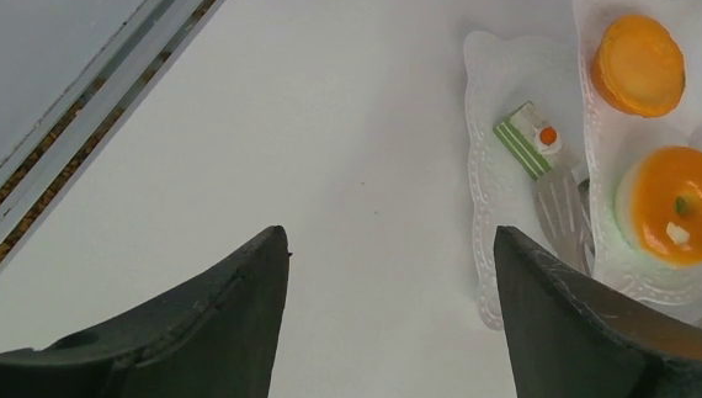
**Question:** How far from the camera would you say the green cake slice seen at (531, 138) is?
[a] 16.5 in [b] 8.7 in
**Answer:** [a] 16.5 in

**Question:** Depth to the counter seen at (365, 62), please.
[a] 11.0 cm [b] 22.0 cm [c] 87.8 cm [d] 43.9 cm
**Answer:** [d] 43.9 cm

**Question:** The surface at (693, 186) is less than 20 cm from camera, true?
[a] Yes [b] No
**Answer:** [b] No

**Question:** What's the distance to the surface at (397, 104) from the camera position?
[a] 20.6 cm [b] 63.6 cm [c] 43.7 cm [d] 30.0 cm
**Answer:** [c] 43.7 cm

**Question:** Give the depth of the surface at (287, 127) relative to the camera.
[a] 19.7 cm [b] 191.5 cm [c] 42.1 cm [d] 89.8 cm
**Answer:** [c] 42.1 cm

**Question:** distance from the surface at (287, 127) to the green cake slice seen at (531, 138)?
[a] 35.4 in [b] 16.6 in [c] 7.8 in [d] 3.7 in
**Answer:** [c] 7.8 in

